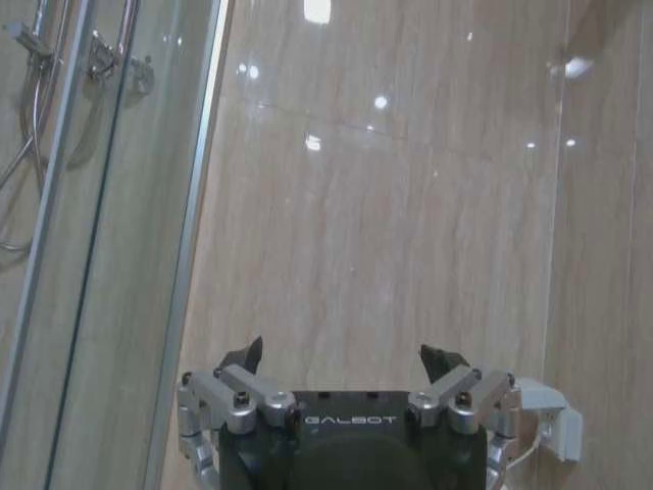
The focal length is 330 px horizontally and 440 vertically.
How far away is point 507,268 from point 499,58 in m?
0.508

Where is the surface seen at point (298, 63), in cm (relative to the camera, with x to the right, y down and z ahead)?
(-9.1, -43.5, 102.0)

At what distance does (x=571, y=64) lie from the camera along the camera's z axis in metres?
1.039

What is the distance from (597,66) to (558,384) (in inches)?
27.05

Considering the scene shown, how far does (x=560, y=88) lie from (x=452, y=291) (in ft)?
2.036

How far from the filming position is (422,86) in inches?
40.81

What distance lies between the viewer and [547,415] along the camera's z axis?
883 mm

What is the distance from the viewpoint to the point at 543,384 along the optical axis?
3.218ft

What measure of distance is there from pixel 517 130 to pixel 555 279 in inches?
14.38

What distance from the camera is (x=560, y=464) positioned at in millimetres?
866

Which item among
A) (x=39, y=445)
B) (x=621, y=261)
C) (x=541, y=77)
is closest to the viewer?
(x=39, y=445)

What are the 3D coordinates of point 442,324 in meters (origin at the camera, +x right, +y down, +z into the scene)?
(0.338, 0.161, 0.977)

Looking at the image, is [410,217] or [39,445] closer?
[39,445]

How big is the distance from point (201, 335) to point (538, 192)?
1050mm

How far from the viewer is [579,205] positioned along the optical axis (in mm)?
933

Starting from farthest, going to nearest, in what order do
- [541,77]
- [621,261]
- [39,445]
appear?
[541,77] → [621,261] → [39,445]

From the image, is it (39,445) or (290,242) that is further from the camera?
(290,242)

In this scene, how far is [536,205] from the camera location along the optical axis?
1021 millimetres

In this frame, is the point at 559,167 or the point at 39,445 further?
the point at 559,167

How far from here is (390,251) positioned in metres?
0.975

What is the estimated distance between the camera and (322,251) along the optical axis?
3.120 feet

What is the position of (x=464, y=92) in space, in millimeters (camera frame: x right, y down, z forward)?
(434, -379, 1043)

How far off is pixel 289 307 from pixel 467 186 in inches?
24.18
